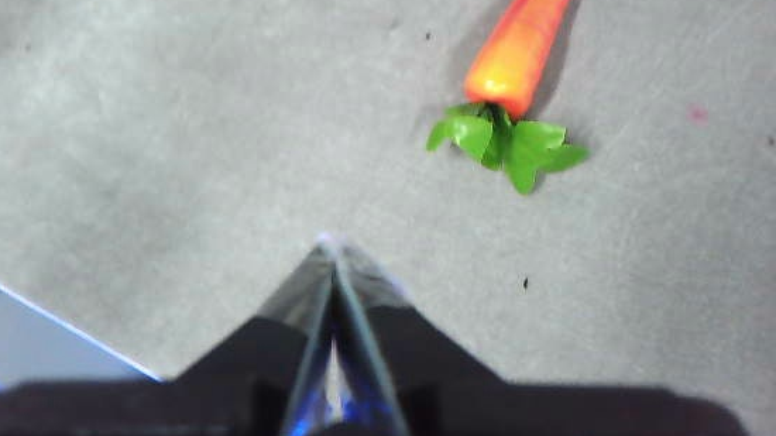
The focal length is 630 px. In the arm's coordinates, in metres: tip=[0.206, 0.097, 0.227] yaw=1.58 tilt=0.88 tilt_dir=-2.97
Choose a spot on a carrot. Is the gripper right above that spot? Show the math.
Carrot: pixel (508, 67)
Spot straight below the gripper: (411, 388)
Error right in the image ~ 0.062 m
Error up in the image ~ 0.159 m
Image right, in the arm's axes = (cos(yaw), sin(yaw)) = (cos(1.58), sin(1.58)) = (-0.009, 1.000)
Image up, in the arm's axes = (-sin(yaw), cos(yaw)) = (-1.000, -0.009)
Move = error right * image right + error up * image up = 0.062 * (-0.009, 1.000) + 0.159 * (-1.000, -0.009) = (-0.160, 0.061) m
New position = tip + move = (0.206, 0.097) + (-0.160, 0.061) = (0.046, 0.158) m
Length of the move = sqrt((-0.160)**2 + 0.061**2) = 0.171 m
Lined up (within 0.02 m)? 0.171 >= 0.02, so no
